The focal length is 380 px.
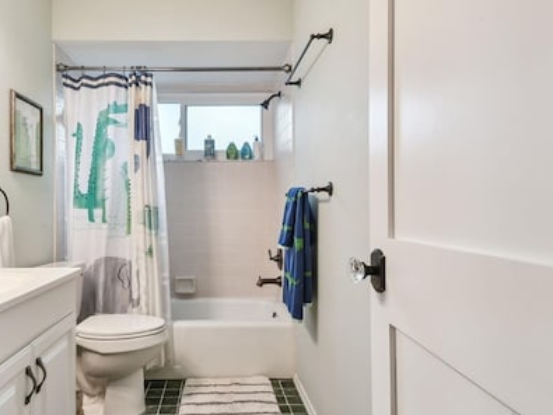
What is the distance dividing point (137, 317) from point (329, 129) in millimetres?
1493

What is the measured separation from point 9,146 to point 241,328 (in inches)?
67.0

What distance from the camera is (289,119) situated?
104 inches

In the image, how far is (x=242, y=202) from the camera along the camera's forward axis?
313 cm

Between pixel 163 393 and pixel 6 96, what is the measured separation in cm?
186

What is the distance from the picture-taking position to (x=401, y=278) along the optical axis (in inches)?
28.6

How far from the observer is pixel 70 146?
2211 mm

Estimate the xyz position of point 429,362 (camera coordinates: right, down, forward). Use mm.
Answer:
(238, 250, 654)

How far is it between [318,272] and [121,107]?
1587mm

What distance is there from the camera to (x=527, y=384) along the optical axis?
456mm

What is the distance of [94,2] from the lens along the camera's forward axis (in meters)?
2.20

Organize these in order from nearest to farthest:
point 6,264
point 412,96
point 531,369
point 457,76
point 531,369, point 457,76, point 412,96, point 6,264

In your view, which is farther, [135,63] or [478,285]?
[135,63]

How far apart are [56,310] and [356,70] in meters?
1.46

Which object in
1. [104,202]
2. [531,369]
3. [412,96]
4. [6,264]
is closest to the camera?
[531,369]

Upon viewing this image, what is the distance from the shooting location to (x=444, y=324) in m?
0.60

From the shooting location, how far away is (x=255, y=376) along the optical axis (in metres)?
2.43

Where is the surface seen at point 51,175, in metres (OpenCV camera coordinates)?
(-1.38, -0.19, 2.11)

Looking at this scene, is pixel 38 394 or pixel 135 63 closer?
pixel 38 394

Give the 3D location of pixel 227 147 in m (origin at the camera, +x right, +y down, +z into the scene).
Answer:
(-0.43, -0.50, 3.12)

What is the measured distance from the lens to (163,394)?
2.17 metres

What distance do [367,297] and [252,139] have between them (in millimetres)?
2232

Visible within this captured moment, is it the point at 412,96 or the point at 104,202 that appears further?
the point at 104,202
